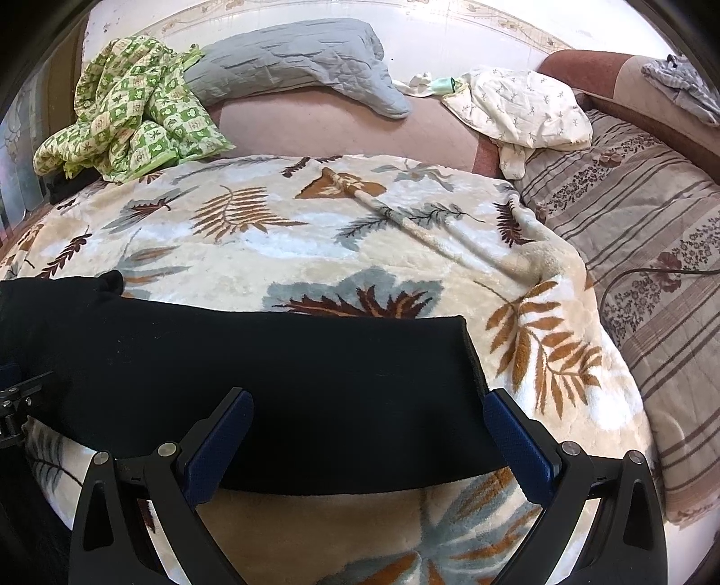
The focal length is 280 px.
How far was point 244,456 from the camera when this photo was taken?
0.390 ft

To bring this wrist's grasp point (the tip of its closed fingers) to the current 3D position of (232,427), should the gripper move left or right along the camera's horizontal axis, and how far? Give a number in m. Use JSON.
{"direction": "left", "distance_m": 0.053}

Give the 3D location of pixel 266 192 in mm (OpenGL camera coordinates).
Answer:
(-146, 170, -356)

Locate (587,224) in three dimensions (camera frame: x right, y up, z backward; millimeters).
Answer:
(339, 131, -310)

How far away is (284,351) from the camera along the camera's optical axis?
0.538 ft

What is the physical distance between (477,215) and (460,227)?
82 mm

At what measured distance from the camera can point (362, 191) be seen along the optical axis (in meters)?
0.35

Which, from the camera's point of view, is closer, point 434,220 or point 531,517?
point 531,517

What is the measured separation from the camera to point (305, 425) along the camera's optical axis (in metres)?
0.14

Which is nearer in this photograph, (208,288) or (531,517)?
(531,517)

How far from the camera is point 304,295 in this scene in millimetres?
218

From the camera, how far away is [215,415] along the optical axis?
0.279 feet

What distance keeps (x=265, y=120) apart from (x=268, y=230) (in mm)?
426

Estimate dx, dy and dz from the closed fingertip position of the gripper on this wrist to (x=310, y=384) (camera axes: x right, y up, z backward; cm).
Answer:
(-3.3, -0.6, -2.2)

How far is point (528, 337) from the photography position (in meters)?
0.18

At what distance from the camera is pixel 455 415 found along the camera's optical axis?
0.466 feet

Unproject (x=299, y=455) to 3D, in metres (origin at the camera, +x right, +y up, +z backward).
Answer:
(-0.035, -0.075, -0.125)

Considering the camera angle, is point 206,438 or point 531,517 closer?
point 206,438

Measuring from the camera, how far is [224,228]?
27.8cm

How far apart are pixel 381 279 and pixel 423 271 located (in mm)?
45

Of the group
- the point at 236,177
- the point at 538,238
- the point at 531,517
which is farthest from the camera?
the point at 236,177

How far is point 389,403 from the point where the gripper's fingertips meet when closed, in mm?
27

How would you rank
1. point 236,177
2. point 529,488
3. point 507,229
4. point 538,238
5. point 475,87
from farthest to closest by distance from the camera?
point 475,87 → point 236,177 → point 507,229 → point 538,238 → point 529,488

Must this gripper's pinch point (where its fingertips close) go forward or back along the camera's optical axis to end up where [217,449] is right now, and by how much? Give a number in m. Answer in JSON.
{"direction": "back", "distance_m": 0.054}

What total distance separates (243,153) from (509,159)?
62.3cm

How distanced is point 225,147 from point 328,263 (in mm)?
454

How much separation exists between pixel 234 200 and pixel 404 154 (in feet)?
1.29
